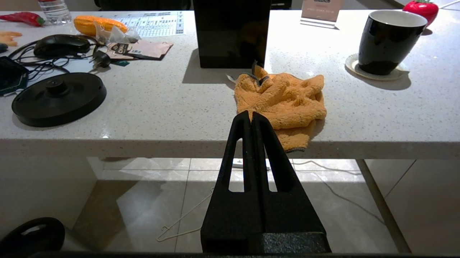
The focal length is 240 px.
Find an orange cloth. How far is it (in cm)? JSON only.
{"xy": [282, 102], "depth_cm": 37.5}
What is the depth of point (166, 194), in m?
1.330
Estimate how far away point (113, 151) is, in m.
0.348
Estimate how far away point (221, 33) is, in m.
0.439
